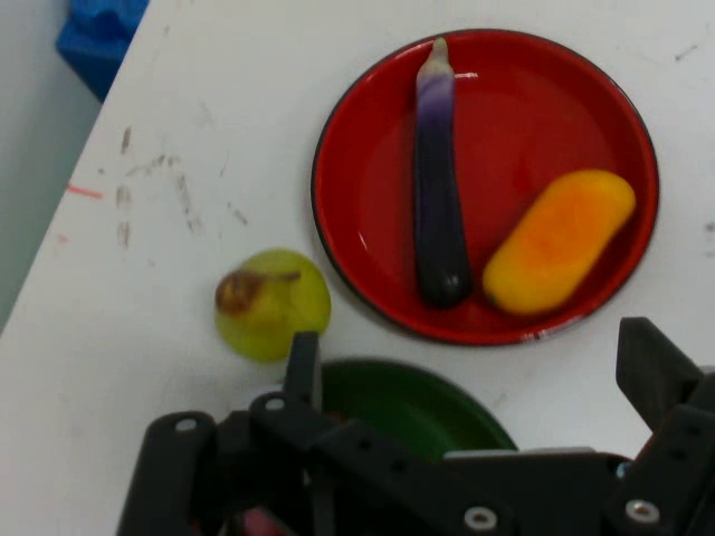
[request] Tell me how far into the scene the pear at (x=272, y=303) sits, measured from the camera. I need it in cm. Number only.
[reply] 41.5
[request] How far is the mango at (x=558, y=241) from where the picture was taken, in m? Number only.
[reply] 0.438
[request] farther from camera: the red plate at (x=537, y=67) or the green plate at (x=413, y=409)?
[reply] red plate
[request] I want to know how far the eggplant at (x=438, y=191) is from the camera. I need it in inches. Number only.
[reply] 18.3
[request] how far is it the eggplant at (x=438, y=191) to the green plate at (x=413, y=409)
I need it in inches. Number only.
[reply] 5.9
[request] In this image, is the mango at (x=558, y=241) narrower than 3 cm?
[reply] no
